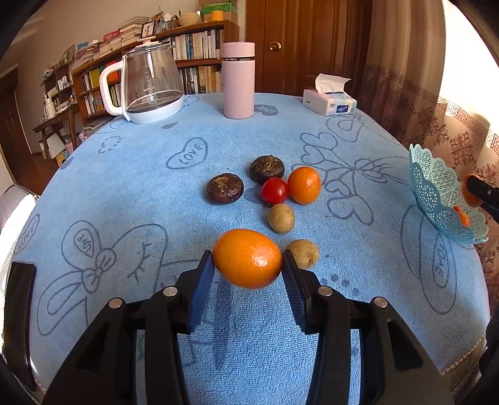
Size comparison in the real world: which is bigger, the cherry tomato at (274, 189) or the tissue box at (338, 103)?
tissue box
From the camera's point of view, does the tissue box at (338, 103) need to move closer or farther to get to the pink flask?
closer
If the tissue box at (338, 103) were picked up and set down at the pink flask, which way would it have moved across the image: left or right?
left
